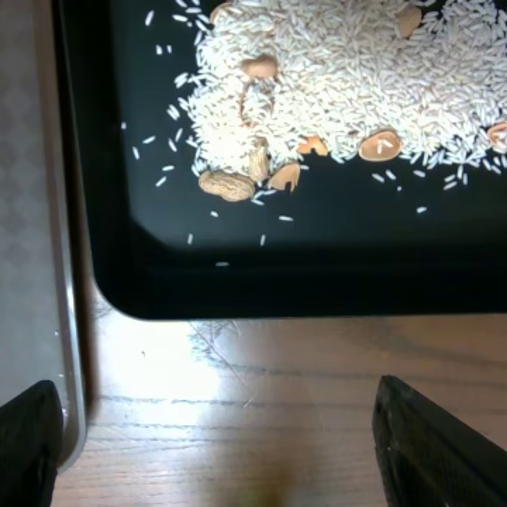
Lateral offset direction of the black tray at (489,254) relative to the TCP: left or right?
Relative to the end effector, the black tray at (489,254) falls on the right.
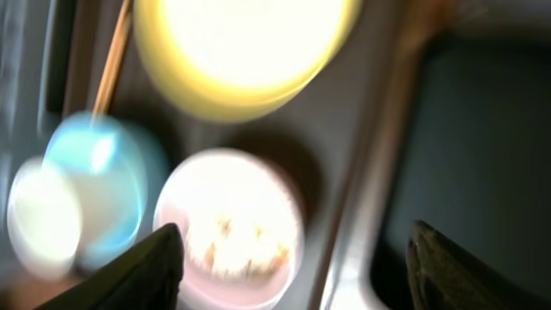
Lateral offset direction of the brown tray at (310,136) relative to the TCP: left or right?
Relative to the end effector, the brown tray at (310,136) falls on the right.
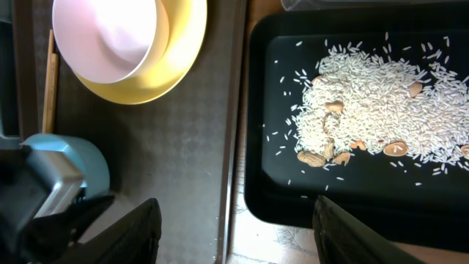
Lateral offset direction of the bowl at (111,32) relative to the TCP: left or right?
Relative to the end effector, the bowl at (111,32) falls on the left.
